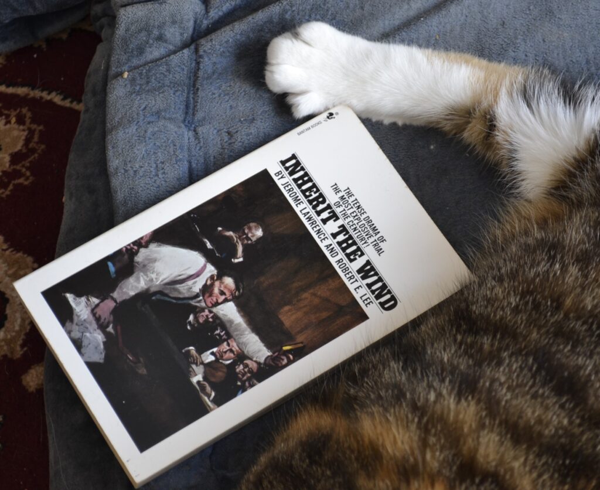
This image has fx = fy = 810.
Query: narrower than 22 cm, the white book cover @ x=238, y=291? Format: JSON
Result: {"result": true}
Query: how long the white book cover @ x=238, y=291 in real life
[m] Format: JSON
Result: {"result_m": 0.17}
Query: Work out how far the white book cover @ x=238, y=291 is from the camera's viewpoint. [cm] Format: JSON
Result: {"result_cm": 36}
